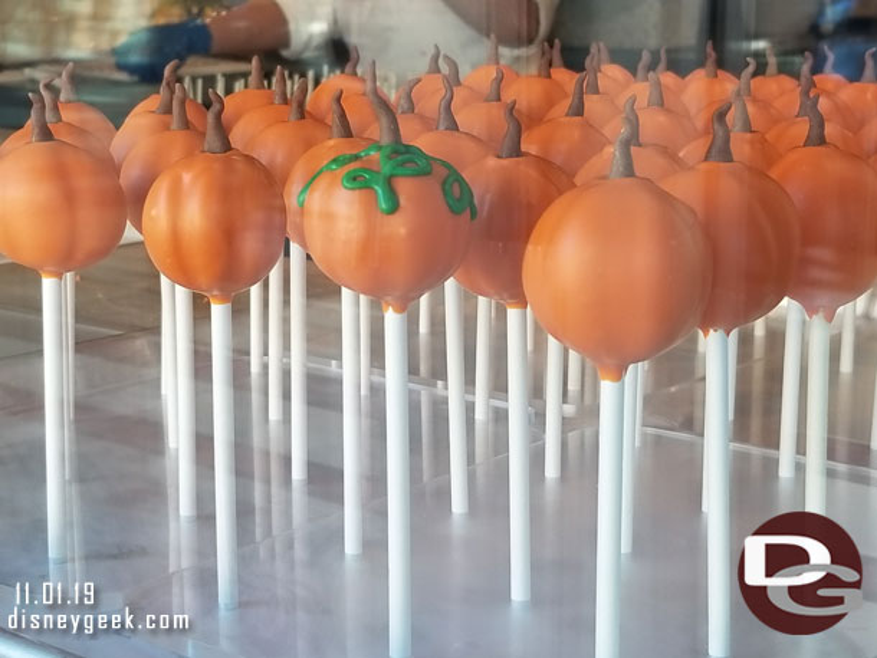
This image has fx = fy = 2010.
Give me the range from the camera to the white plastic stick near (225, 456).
23.4 inches
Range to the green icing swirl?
21.0 inches
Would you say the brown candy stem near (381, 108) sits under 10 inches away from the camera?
no
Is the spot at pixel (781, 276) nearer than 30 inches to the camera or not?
yes
